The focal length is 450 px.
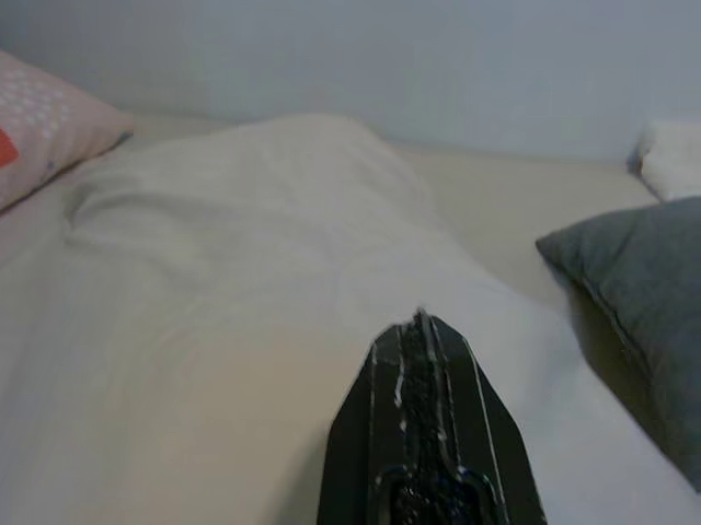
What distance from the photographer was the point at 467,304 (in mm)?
232

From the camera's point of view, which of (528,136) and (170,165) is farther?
(528,136)

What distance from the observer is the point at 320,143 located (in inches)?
16.17

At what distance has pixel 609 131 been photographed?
2.742 feet

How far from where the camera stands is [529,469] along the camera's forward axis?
65mm

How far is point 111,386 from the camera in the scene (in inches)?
7.46

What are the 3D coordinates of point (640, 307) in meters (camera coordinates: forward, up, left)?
(0.378, -0.036, -0.245)

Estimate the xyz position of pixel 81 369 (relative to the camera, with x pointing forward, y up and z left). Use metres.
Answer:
(0.203, -0.047, 0.124)

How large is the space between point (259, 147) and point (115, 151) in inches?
18.81

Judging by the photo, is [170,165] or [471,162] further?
[471,162]

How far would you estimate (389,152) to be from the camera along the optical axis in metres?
0.453

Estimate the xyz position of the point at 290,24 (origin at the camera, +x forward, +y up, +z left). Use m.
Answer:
(0.799, 0.434, 0.111)

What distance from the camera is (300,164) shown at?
362 millimetres

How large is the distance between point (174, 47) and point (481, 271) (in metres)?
0.808

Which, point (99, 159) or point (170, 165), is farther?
point (99, 159)

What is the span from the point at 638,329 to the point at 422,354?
368 mm

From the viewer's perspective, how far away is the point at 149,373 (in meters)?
0.192

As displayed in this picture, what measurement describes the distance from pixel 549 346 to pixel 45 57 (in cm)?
102.3

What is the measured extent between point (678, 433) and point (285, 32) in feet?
2.667

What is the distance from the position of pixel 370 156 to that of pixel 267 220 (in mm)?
170

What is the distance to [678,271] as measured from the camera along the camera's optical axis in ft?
1.269

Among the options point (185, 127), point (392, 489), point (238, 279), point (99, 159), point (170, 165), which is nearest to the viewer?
point (392, 489)

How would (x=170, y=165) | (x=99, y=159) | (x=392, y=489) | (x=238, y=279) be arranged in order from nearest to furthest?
(x=392, y=489) → (x=238, y=279) → (x=170, y=165) → (x=99, y=159)
